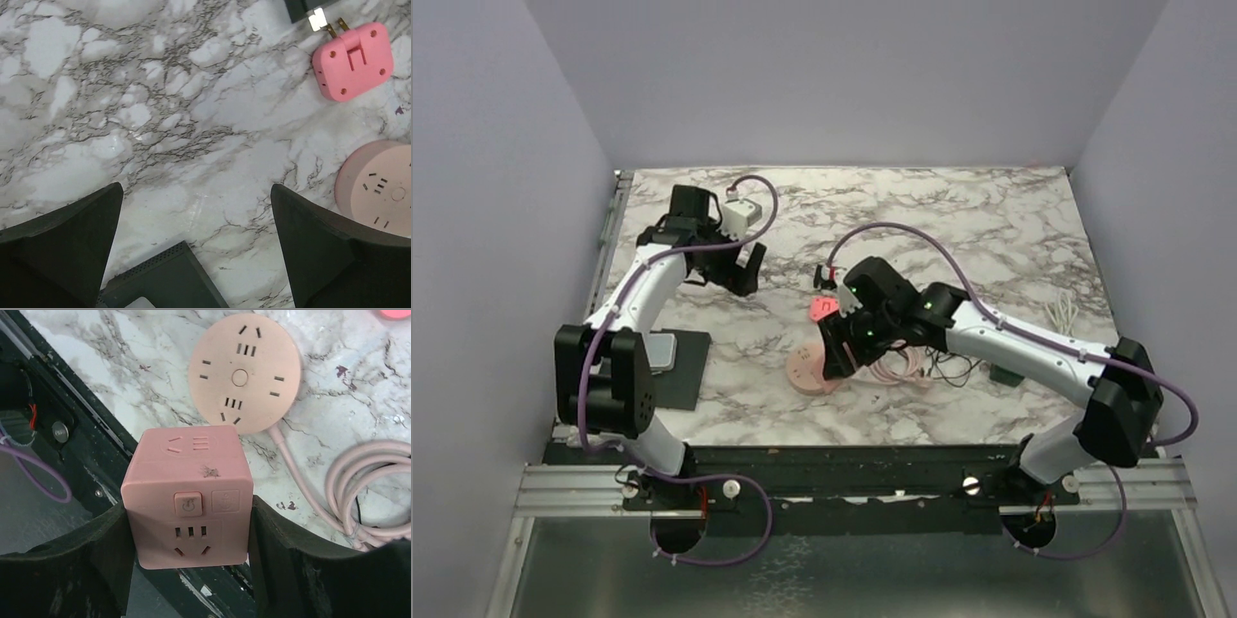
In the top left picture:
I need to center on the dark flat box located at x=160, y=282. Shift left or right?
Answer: left
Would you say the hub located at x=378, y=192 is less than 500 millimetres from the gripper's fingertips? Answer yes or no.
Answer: yes
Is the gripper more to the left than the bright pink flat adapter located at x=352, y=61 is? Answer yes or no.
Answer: yes
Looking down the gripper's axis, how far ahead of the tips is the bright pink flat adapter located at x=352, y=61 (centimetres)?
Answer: approx. 13.1 centimetres
